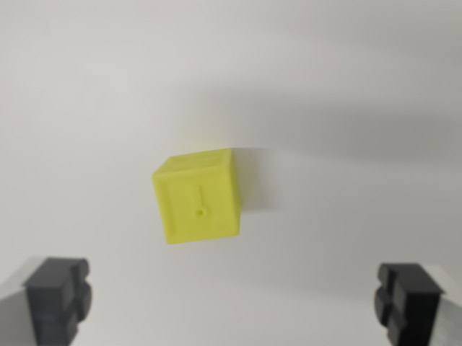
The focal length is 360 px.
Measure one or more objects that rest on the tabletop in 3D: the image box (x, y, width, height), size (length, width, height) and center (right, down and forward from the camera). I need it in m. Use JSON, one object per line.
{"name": "yellow cube", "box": [152, 149, 88, 95], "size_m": [0.057, 0.056, 0.050], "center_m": [-0.022, 0.014, 0.282]}

